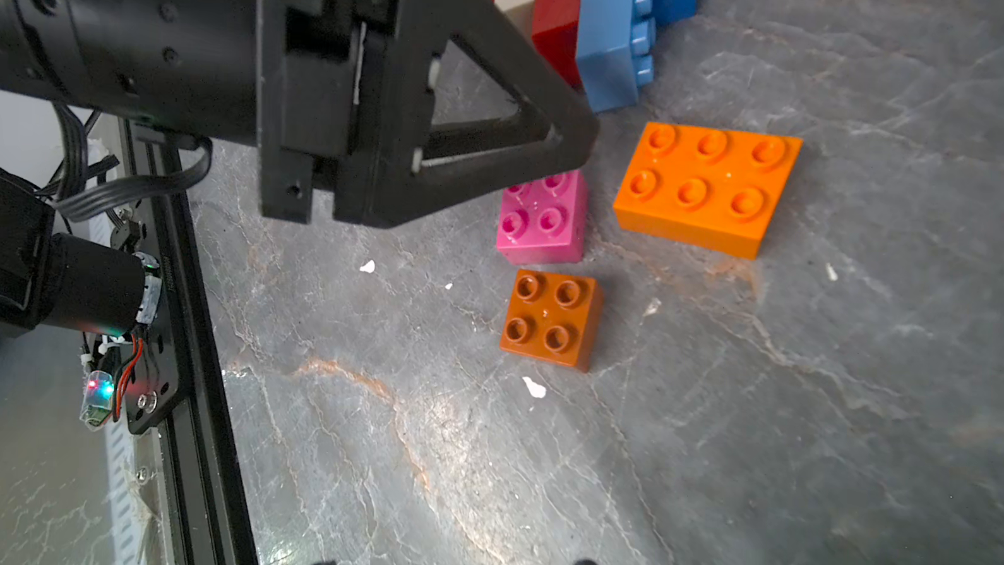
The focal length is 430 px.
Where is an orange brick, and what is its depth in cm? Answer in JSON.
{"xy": [705, 179], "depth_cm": 14.3}
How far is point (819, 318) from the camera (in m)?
0.136
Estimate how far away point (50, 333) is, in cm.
44.7
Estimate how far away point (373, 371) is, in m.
0.224
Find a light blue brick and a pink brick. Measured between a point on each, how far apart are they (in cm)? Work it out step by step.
Light blue brick: pixel (616, 27), depth ≈ 15.5 cm
Pink brick: pixel (540, 229), depth ≈ 16.5 cm
Difference in the image plane ≈ 7.1 cm
Depth difference = 16.5 − 15.5 = 1.0 cm
Distance = √(difference in the image plane² + depth difference²) = √(7.1² + 1.0²) = 7.2 cm
